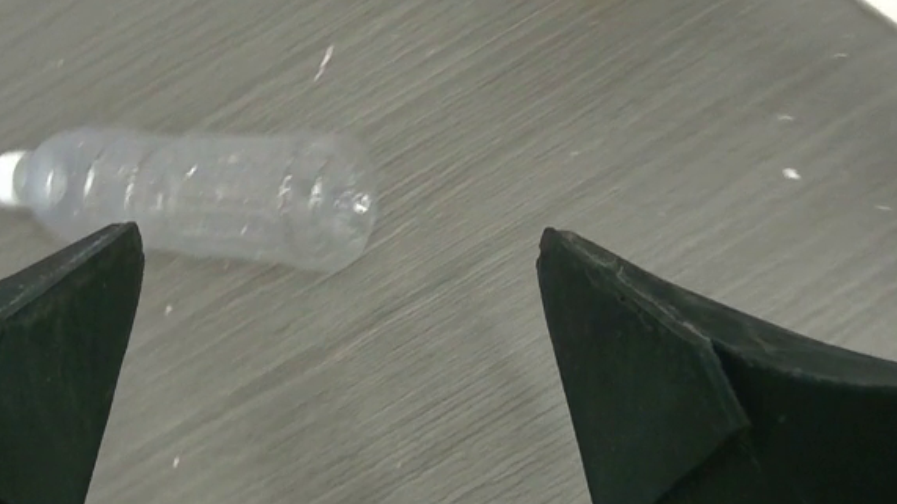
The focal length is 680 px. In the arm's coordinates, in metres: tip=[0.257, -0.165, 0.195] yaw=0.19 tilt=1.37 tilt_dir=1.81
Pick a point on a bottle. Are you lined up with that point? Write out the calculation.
Bottle: pixel (241, 198)
Where the gripper would land, going straight down: (424, 386)
Offset right in the picture ≈ -0.067 m
Offset up in the picture ≈ 0.067 m
Picture right, in the arm's axes = (cos(yaw), sin(yaw)) = (cos(0.19), sin(0.19)) = (0.982, 0.189)
Picture up, in the arm's axes = (-sin(yaw), cos(yaw)) = (-0.189, 0.982)
Move = offset right × picture right + offset up × picture up = -0.067 × (0.982, 0.189) + 0.067 × (-0.189, 0.982) = (-0.078, 0.053) m
Goal = tip + move = (0.257, -0.165) + (-0.078, 0.053) = (0.179, -0.112) m
Distance to move = √((-0.078)² + 0.053²) = 0.094 m
Lined up (within 0.02 m)? 0.094 ≥ 0.02, so no
